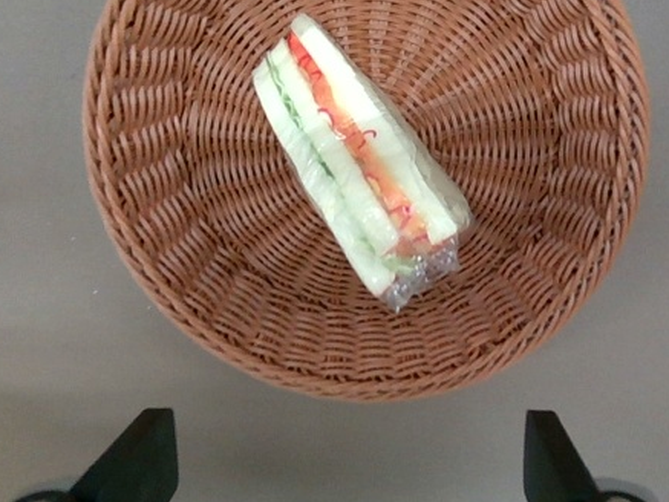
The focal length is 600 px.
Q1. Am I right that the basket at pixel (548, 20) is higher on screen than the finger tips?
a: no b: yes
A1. b: yes

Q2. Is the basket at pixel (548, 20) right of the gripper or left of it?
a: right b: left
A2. a: right

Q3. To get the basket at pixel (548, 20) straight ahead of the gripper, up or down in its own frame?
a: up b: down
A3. a: up

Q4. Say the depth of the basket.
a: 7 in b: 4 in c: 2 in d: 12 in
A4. d: 12 in

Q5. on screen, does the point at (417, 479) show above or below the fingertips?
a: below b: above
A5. a: below

